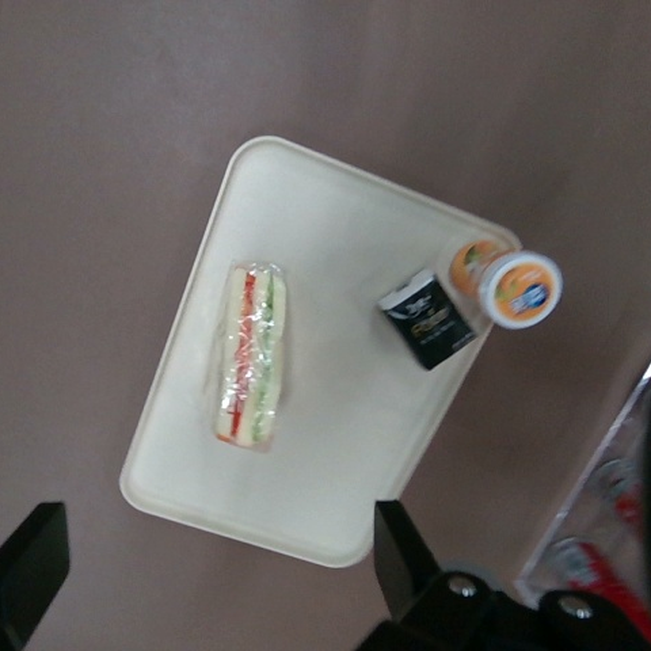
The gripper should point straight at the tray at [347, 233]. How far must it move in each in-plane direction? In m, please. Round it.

0.08 metres right, 0.09 metres up.

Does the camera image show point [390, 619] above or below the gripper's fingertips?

Below.

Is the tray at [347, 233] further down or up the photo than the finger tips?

Up.

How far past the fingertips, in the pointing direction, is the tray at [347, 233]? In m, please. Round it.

0.30 metres.

